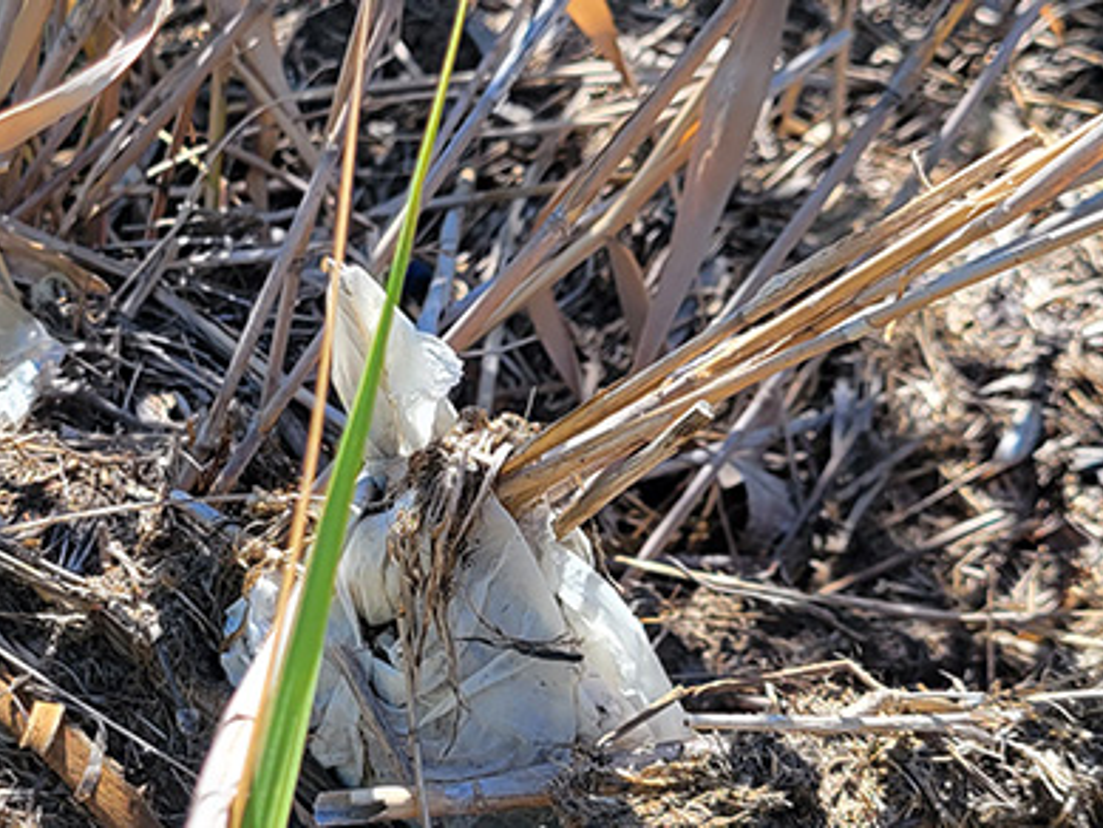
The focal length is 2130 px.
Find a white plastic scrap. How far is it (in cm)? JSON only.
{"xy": [455, 611], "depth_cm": 70.9}
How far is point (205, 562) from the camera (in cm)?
75.7
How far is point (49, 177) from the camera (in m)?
0.93
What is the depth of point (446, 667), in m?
0.71
